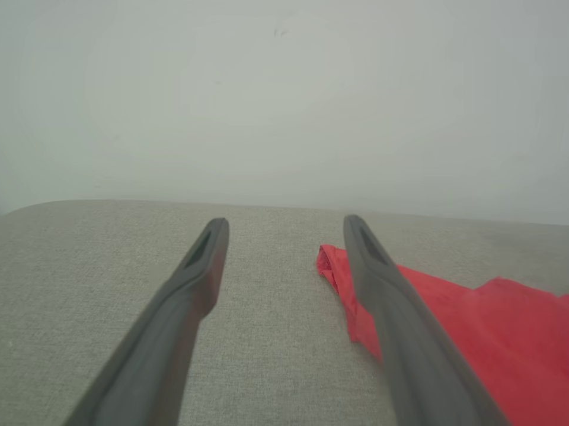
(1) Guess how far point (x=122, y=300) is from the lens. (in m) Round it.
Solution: 0.28m from the camera.
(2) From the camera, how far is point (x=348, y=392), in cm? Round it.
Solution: It's 21cm away.
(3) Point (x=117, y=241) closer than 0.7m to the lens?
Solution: yes
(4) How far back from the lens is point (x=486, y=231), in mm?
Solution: Somewhere near 433mm.
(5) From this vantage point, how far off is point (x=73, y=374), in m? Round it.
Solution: I'd estimate 0.22m.
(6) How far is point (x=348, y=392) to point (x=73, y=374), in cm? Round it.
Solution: Approximately 20cm.
